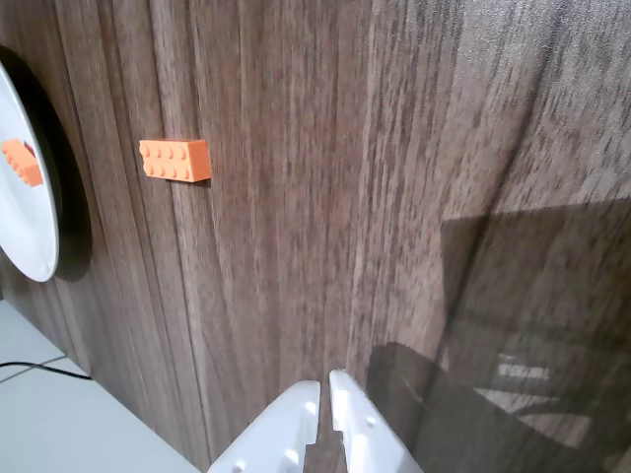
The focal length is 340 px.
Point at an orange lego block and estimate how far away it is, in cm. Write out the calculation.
Pixel: (168, 160)
Opposite edges: (175, 141), (175, 179)
Size in the image = 179 − 141 = 38 px
True size ≈ 1.7 cm
Distance from the camera = focal length × true size / size in the image = 340 × 1.7 / 38 = 15.2 cm
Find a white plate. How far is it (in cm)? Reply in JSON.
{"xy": [30, 232], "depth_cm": 31.6}
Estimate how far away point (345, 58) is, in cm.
10.5
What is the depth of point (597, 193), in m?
0.081
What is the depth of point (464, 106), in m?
0.091
